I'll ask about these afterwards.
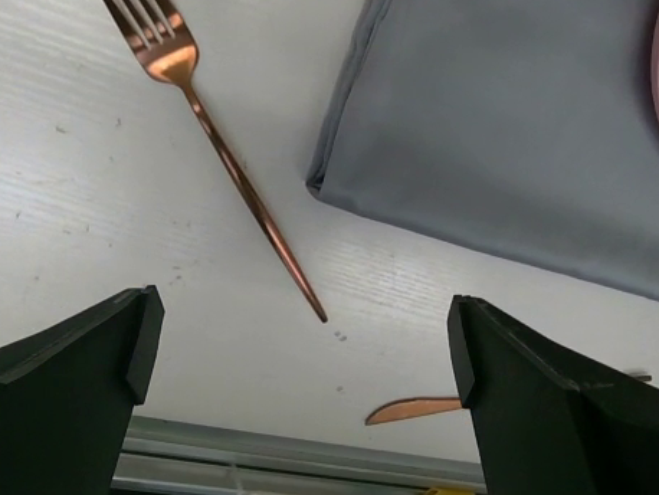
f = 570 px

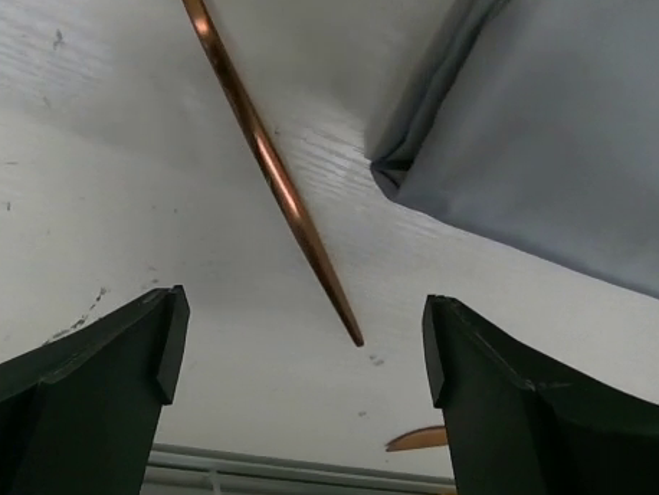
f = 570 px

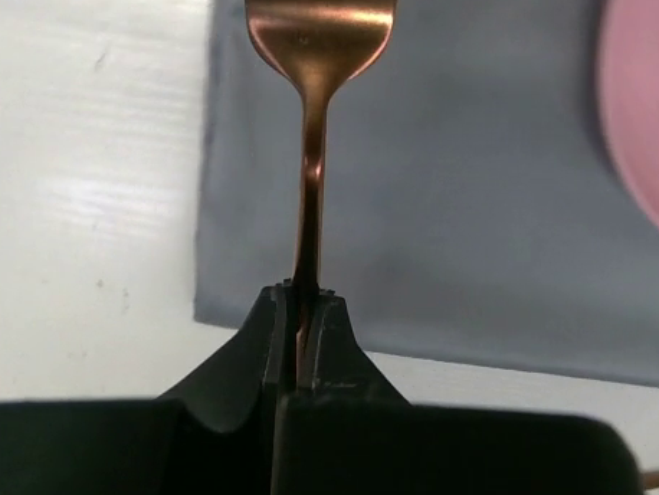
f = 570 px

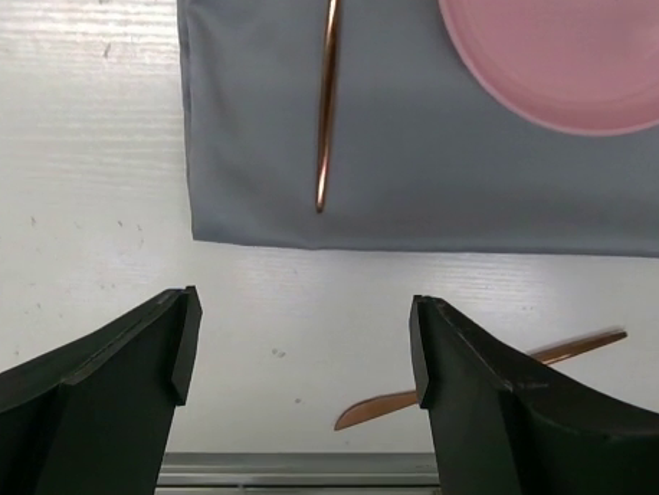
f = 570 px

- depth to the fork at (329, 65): 31.2 centimeters
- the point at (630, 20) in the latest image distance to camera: 31.4 centimeters
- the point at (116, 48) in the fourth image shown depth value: 30.4 centimeters
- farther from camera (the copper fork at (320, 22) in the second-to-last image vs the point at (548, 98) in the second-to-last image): The point at (548, 98) in the second-to-last image
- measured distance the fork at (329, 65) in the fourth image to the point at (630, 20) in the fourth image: 17.1 centimeters
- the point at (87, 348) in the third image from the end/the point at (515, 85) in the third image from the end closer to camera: The point at (87, 348) in the third image from the end
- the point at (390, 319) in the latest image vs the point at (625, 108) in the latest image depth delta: 5.3 centimeters
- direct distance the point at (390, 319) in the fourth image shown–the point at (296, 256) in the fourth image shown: 7.8 centimeters
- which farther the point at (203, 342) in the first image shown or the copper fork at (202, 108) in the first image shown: The point at (203, 342) in the first image shown
